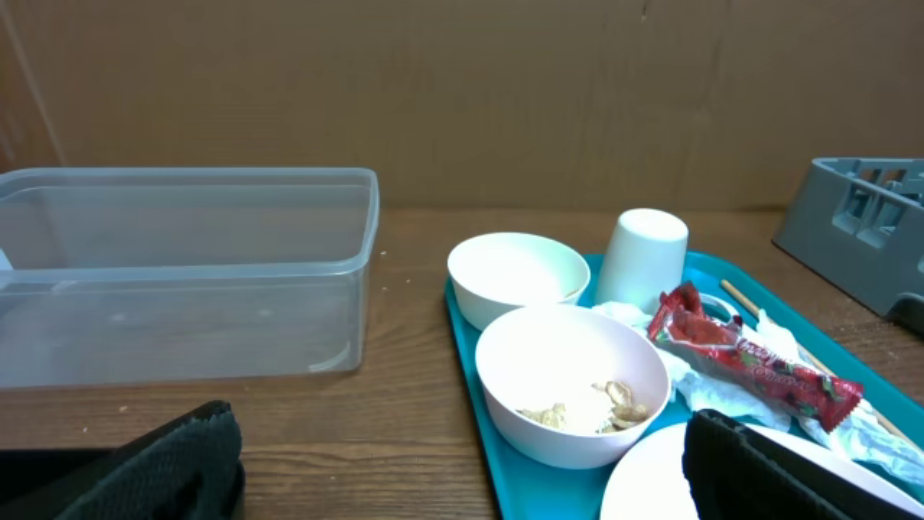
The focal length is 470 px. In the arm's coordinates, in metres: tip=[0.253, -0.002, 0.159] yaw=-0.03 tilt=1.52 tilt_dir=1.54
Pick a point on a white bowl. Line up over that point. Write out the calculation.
White bowl: pixel (553, 348)
Where the gripper would land: below the picture
Error right in the picture ≈ 0.074 m
Error up in the picture ≈ 0.201 m
Picture right, in the arm's axes = (cos(yaw), sin(yaw)) = (cos(-0.03), sin(-0.03)) = (1.000, -0.030)
Picture up, in the arm's axes = (-sin(yaw), cos(yaw)) = (0.030, 1.000)
Move = error right * picture right + error up * picture up = 0.074 * (1.000, -0.030) + 0.201 * (0.030, 1.000) = (0.080, 0.199) m
New position = tip + move = (0.253, -0.002) + (0.080, 0.199) = (0.333, 0.197) m
Distance to move = sqrt(0.080^2 + 0.199^2) = 0.214 m
Lined up before the move (within 0.02 m)? 0.214 >= 0.02, so no
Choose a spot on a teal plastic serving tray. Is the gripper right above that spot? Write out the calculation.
Teal plastic serving tray: pixel (543, 491)
Where the gripper would land: below the picture
Error right in the picture ≈ 0.055 m
Error up in the picture ≈ 0.101 m
Picture right, in the arm's axes = (cos(yaw), sin(yaw)) = (cos(-0.03), sin(-0.03)) = (1.000, -0.030)
Picture up, in the arm's axes = (-sin(yaw), cos(yaw)) = (0.030, 1.000)
Move = error right * picture right + error up * picture up = 0.055 * (1.000, -0.030) + 0.101 * (0.030, 1.000) = (0.058, 0.099) m
New position = tip + move = (0.253, -0.002) + (0.058, 0.099) = (0.311, 0.097) m
Distance to move = sqrt(0.058^2 + 0.099^2) = 0.115 m
Lined up (within 0.02 m)? 0.115 >= 0.02, so no
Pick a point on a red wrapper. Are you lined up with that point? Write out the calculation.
Red wrapper: pixel (819, 396)
Where the gripper would land: below the picture
Error right in the picture ≈ 0.223 m
Error up in the picture ≈ 0.140 m
Picture right, in the arm's axes = (cos(yaw), sin(yaw)) = (cos(-0.03), sin(-0.03)) = (1.000, -0.030)
Picture up, in the arm's axes = (-sin(yaw), cos(yaw)) = (0.030, 1.000)
Move = error right * picture right + error up * picture up = 0.223 * (1.000, -0.030) + 0.140 * (0.030, 1.000) = (0.227, 0.133) m
New position = tip + move = (0.253, -0.002) + (0.227, 0.133) = (0.480, 0.131) m
Distance to move = sqrt(0.227^2 + 0.133^2) = 0.263 m
Lined up (within 0.02 m)? 0.263 >= 0.02, so no
